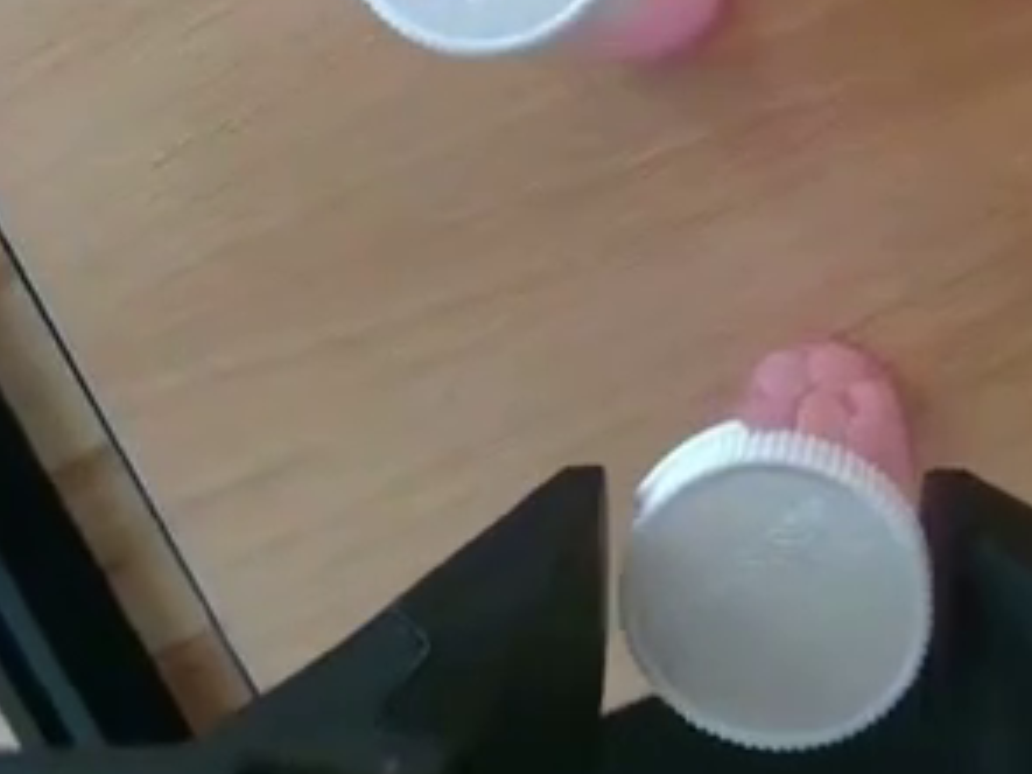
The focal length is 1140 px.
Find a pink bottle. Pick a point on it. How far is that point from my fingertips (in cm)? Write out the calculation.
Where the fingertips would meet: pixel (769, 518), depth ≈ 11.0 cm
Pink bottle: pixel (767, 597), depth ≈ 9.7 cm
Ahead = object depth − fingertip depth = 9.7 − 11.0 = -1.3 cm
Right of the fingertips ≈ -0.1 cm
Down from the fingertips ≈ 0.5 cm
Straight-line distance = √(ahead² + right² + down²) = √((-1.3)² + (-0.1)² + 0.5²) = 1.4 cm
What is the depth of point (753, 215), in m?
0.152
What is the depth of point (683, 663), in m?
0.099
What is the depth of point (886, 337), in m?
0.151
